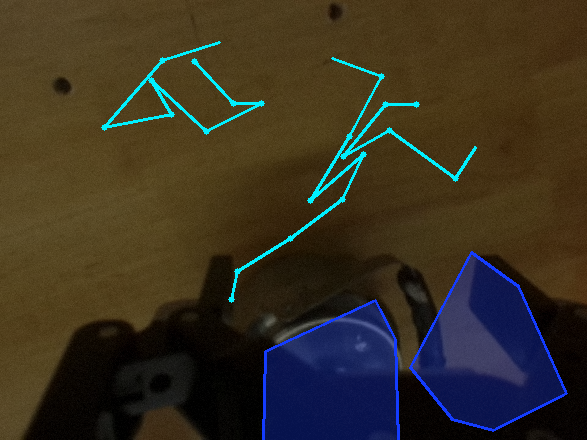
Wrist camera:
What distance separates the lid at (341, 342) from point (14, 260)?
21 cm
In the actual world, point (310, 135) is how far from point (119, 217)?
13 cm
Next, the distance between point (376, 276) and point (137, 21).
23 cm
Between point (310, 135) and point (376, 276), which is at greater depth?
point (376, 276)
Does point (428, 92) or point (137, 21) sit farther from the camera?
point (428, 92)
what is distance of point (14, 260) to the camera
27 cm
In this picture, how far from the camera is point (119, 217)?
28 cm
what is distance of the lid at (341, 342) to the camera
25 cm
